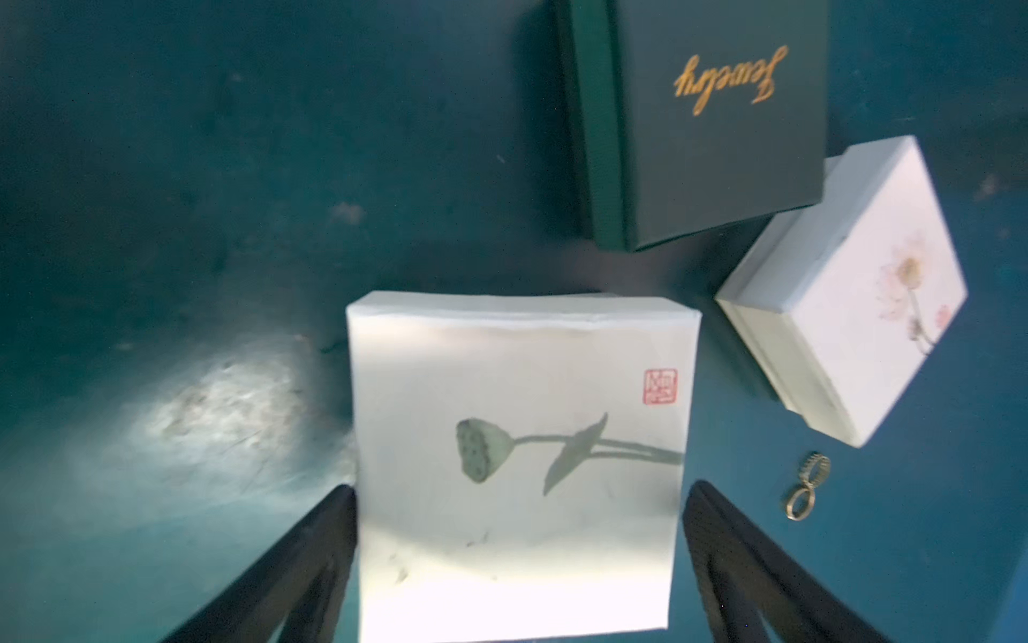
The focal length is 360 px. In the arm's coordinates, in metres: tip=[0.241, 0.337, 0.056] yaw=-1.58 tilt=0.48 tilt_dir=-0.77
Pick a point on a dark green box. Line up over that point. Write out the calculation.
Dark green box: at (694, 81)
Going straight down, the gripper lands at: (514, 516)
Gap right in the picture ~ 0.059 m
Gap up in the picture ~ 0.112 m
Picture right, in the arm's axes = (cos(yaw), sin(yaw)) = (cos(-1.58), sin(-1.58)) = (-0.009, -1.000)
Picture up, in the arm's axes = (-sin(yaw), cos(yaw)) = (1.000, -0.009)
Move = gap right * picture right + gap up * picture up = 0.059 * (-0.009, -1.000) + 0.112 * (1.000, -0.009) = (0.111, -0.060) m
Target = tip + move = (0.241, 0.337) + (0.111, -0.060) = (0.352, 0.277) m
Distance to move = sqrt(0.111**2 + (-0.060)**2) = 0.126 m
Already lined up (within 0.02 m)? 0.126 >= 0.02, so no
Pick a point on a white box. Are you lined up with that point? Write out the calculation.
White box: at (522, 403)
Going straight down, the gripper lands at: (514, 516)
Gap right in the picture ~ 0.002 m
Gap up in the picture ~ 0.028 m
Picture right, in the arm's axes = (cos(yaw), sin(yaw)) = (cos(-1.58), sin(-1.58)) = (-0.009, -1.000)
Picture up, in the arm's axes = (-sin(yaw), cos(yaw)) = (1.000, -0.009)
Move = gap right * picture right + gap up * picture up = 0.002 * (-0.009, -1.000) + 0.028 * (1.000, -0.009) = (0.028, -0.002) m
Target = tip + move = (0.241, 0.337) + (0.028, -0.002) = (0.269, 0.335) m
Distance to move = sqrt(0.028**2 + (-0.002)**2) = 0.028 m
Lined up (within 0.02 m)? 0.028 >= 0.02, so no
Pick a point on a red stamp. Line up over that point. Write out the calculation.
Red stamp: at (662, 378)
Going straight down, the gripper lands at: (514, 516)
Gap right in the picture ~ 0.038 m
Gap up in the picture ~ 0.033 m
Picture right, in the arm's axes = (cos(yaw), sin(yaw)) = (cos(-1.58), sin(-1.58)) = (-0.009, -1.000)
Picture up, in the arm's axes = (-sin(yaw), cos(yaw)) = (1.000, -0.009)
Move = gap right * picture right + gap up * picture up = 0.038 * (-0.009, -1.000) + 0.033 * (1.000, -0.009) = (0.033, -0.038) m
Target = tip + move = (0.241, 0.337) + (0.033, -0.038) = (0.274, 0.299) m
Distance to move = sqrt(0.033**2 + (-0.038)**2) = 0.050 m
Already lined up (within 0.02 m)? 0.050 >= 0.02, so no
